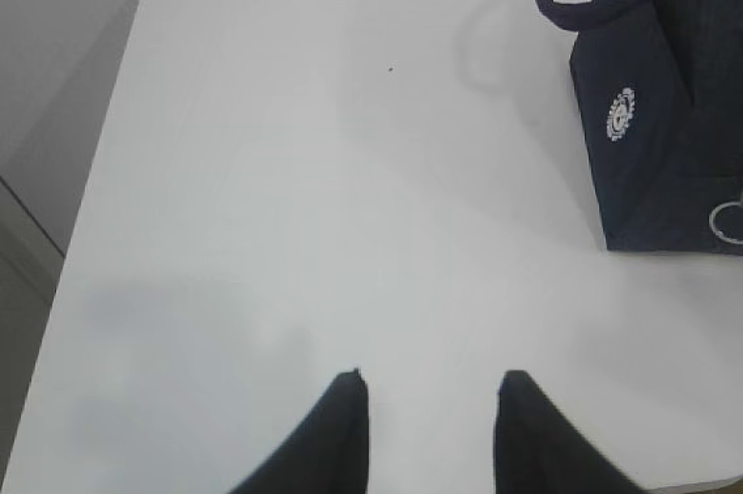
Input: How far must the arm move sideways so the gripper is aligned with the small white printed logo? No need to be exact.
Output: 5 in right
Input: Along the approach vector, what's the offset from the TCP to the small white printed logo? No need to be exact.
Output: approximately 14 in
